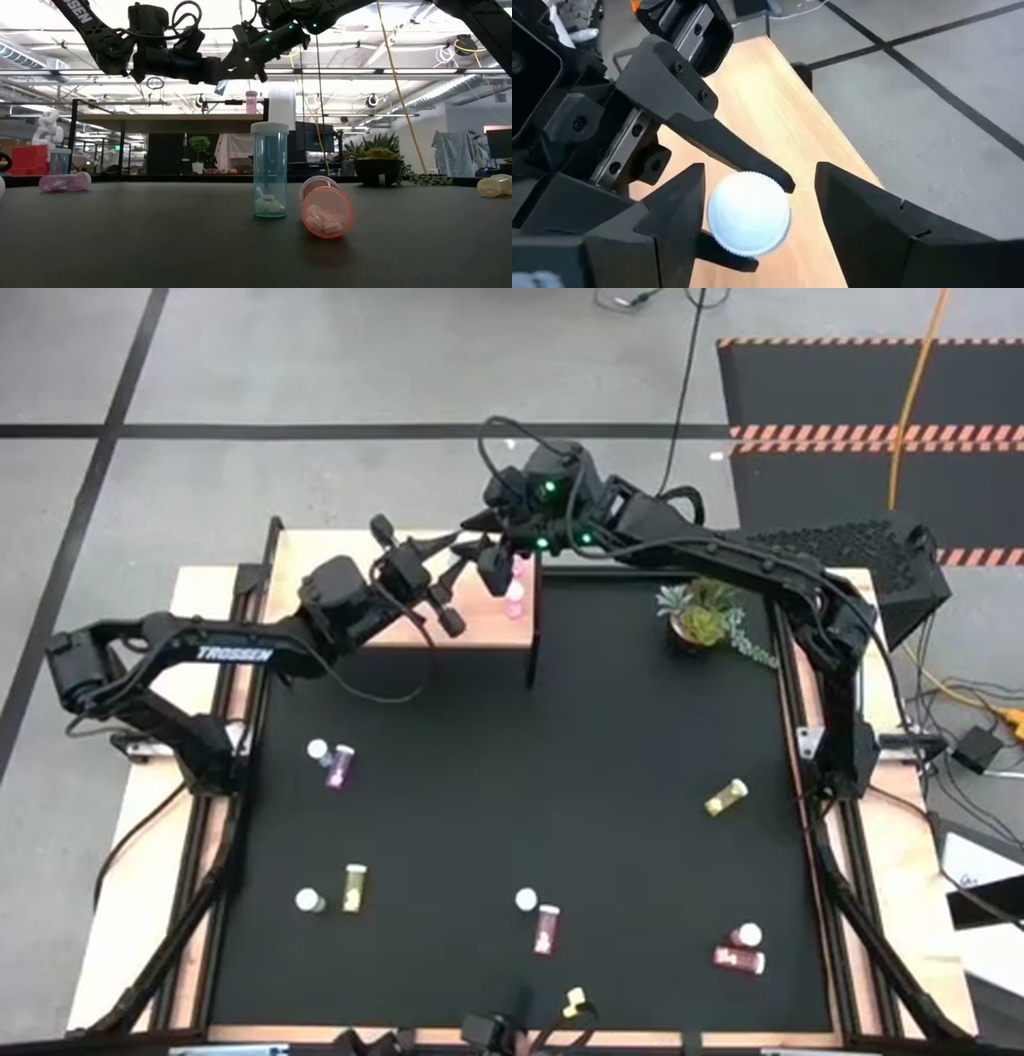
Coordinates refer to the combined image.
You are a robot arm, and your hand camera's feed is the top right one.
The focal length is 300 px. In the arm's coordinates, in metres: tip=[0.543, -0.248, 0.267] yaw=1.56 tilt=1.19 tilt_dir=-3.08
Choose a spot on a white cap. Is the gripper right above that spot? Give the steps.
White cap: at (748, 213)
Spot straight below the gripper: (759, 173)
Offset right in the image ≈ -0.005 m
Offset up in the image ≈ -0.017 m
Image right, in the arm's axes = (cos(yaw), sin(yaw)) = (cos(1.56), sin(1.56)) = (0.011, 1.000)
Image up, in the arm's axes = (-sin(yaw), cos(yaw)) = (-1.000, 0.011)
Move = offset right × image right + offset up × image up = -0.005 × (0.011, 1.000) + (-0.017) × (-1.000, 0.011) = (0.017, -0.005) m
Goal = tip + move = (0.543, -0.248) + (0.017, -0.005) = (0.560, -0.253) m
Distance to move = √(0.017² + (-0.005)²) = 0.018 m
Lined up (within 0.02 m)? 0.018 < 0.02, so yes
